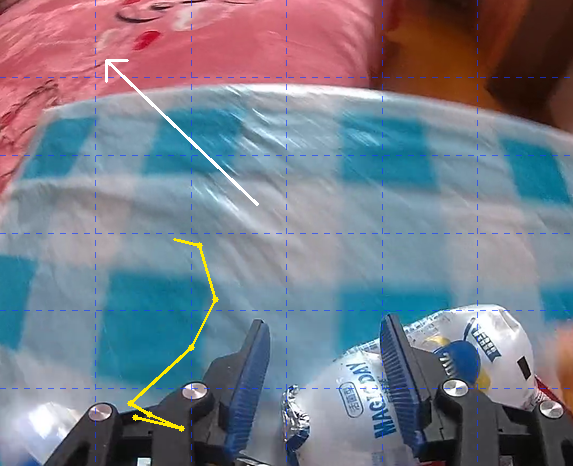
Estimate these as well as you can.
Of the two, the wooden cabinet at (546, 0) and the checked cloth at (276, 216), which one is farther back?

The wooden cabinet is more distant.

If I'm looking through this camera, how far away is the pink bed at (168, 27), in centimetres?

Approximately 41.8 cm.

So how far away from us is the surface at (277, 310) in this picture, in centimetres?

Depth: 14.0 cm.

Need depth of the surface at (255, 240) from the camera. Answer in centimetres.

The depth is 15.5 cm.

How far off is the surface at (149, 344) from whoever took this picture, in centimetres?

Somewhere near 13.3 cm.

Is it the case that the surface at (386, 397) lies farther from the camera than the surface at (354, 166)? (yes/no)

No

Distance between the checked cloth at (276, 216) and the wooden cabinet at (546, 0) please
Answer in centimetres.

Approximately 131.8 cm.

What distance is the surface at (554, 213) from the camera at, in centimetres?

15.9 cm, roughly.

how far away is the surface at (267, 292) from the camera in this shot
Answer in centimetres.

Roughly 14.3 cm.

